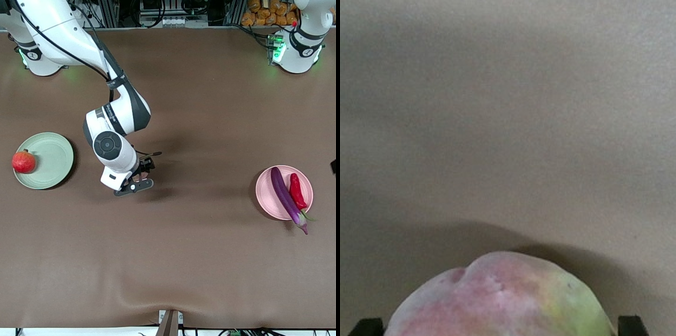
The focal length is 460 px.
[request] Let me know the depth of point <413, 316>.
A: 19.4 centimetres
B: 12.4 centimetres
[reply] B
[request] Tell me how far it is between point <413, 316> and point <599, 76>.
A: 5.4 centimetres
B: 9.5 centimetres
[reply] B
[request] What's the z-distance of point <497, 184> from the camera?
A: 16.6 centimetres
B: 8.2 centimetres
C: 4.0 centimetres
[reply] A
